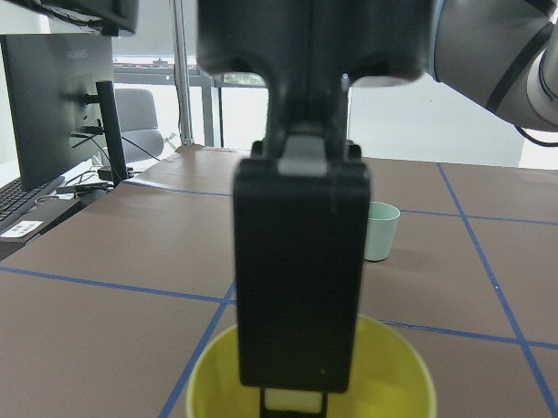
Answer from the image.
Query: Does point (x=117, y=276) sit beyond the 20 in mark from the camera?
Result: yes
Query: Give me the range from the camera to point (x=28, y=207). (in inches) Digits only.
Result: 42.3
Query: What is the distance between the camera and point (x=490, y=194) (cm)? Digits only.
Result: 103.1
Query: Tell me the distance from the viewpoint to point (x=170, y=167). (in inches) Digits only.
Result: 46.5
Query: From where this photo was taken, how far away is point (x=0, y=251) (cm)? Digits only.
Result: 84.4
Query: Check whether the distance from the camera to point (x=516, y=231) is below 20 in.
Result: no
